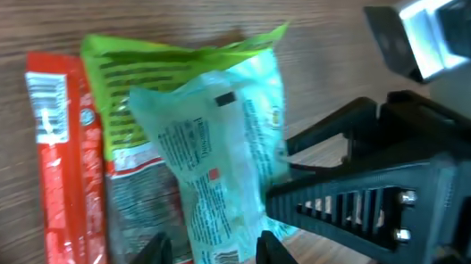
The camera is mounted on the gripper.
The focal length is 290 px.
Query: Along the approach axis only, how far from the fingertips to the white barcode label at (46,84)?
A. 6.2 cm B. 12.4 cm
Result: A
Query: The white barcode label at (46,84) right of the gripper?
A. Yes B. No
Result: B
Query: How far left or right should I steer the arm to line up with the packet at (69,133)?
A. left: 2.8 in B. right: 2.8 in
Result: A
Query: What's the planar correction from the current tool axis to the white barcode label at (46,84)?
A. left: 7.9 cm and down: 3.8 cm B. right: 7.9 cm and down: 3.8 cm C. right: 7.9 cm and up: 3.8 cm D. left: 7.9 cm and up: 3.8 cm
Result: D
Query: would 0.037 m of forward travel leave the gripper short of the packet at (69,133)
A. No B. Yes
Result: B
